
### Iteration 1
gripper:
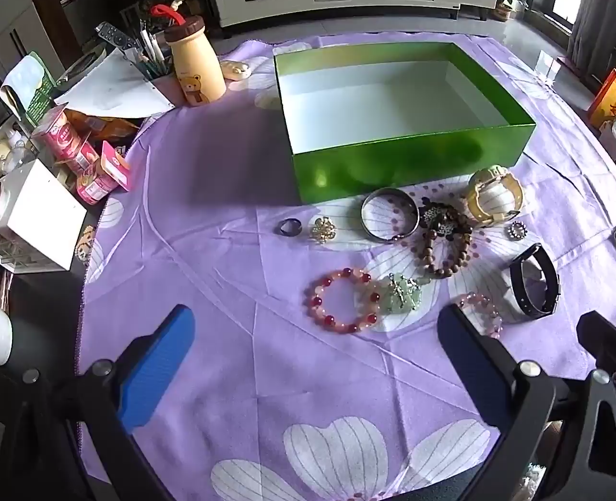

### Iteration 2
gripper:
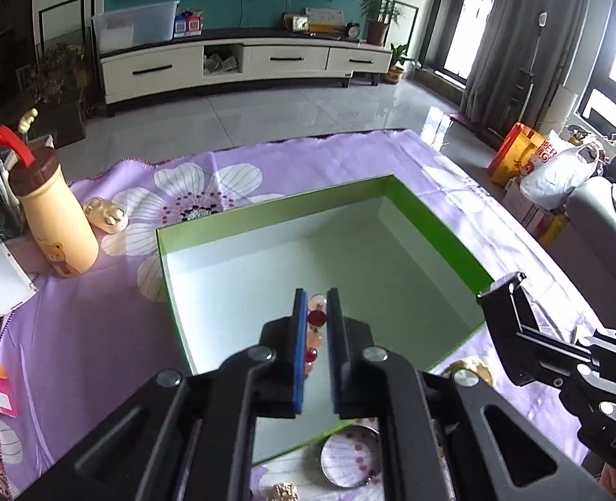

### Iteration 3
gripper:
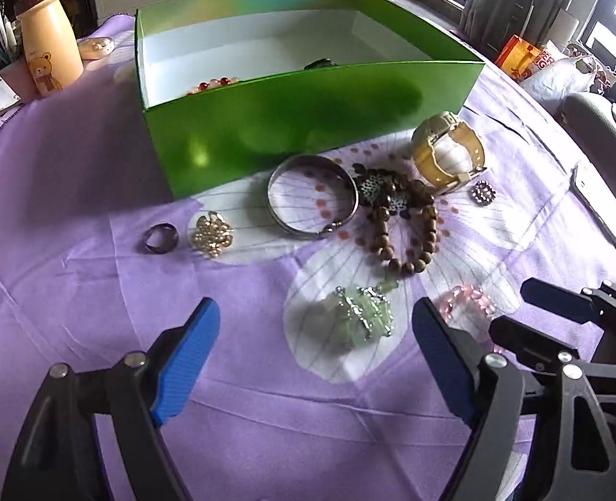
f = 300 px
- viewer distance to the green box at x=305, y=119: 0.17m
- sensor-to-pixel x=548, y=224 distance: 0.21m
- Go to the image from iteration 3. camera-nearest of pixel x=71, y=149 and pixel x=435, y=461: pixel x=435, y=461
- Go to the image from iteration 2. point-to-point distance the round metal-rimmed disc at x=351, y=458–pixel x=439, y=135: 1.93m
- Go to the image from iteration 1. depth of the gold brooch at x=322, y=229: 0.27m
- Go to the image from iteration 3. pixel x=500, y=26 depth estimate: 1.31m
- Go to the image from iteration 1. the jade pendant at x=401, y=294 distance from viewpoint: 0.24m
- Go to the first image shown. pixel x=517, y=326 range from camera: 0.22m
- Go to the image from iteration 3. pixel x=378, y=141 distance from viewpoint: 0.22m
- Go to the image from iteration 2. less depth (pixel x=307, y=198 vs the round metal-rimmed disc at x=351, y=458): the round metal-rimmed disc at x=351, y=458
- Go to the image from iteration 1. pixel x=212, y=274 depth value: 0.27m
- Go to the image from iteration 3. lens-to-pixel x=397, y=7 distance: 0.24m
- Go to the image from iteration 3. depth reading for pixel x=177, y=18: 0.21m
